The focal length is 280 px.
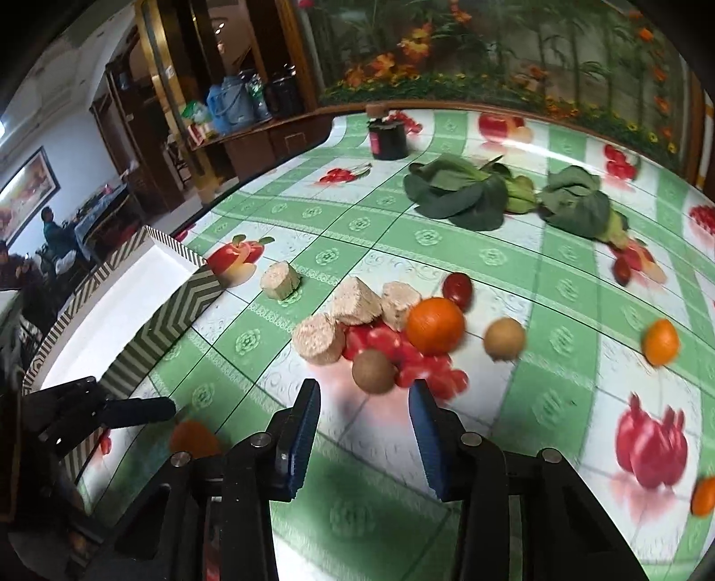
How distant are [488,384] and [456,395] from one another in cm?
2.0

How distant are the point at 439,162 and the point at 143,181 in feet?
13.084

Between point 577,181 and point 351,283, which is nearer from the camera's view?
point 351,283

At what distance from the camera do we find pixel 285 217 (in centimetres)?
29.7

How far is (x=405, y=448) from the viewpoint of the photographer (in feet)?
0.417

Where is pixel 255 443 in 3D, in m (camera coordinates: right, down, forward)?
(-0.033, 0.039, 0.076)

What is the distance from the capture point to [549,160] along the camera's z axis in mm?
285

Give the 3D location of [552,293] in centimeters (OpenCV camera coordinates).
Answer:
(14.3, -1.8, 16.8)

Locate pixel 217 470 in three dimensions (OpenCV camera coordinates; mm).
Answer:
(-43, 46, 66)

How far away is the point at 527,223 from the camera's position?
0.735 ft

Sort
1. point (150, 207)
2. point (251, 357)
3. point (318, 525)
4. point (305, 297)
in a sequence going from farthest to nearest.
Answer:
point (150, 207) → point (305, 297) → point (251, 357) → point (318, 525)

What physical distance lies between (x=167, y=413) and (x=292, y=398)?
0.092 metres

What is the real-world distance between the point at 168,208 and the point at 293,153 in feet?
11.507

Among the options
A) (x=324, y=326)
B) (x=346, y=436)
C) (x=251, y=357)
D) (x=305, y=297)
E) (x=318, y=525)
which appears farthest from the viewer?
(x=305, y=297)

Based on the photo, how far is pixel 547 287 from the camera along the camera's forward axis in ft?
0.564

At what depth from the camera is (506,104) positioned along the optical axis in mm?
711

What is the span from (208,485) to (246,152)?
167.1 cm

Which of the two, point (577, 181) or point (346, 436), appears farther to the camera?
point (577, 181)

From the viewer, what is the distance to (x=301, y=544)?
0.330 feet

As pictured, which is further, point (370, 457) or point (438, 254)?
point (438, 254)

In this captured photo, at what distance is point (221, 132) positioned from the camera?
1.231m

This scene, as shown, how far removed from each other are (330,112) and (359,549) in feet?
4.743

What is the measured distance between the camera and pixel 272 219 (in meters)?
0.300
